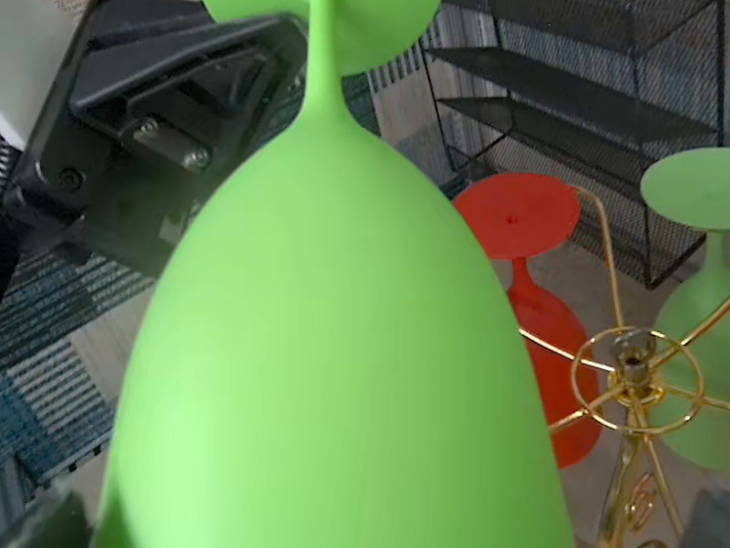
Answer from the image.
Operator: Need the farther of the spot at 257,514 and the spot at 472,137 from the camera.
Robot: The spot at 472,137 sits farther back.
Operator: How much larger is the depth of the spot at 538,179 than that of the spot at 421,530?
Robot: 11.9 inches, approximately.
Operator: What's the camera's distance to the spot at 60,244?
Robot: That's 12.5 inches.
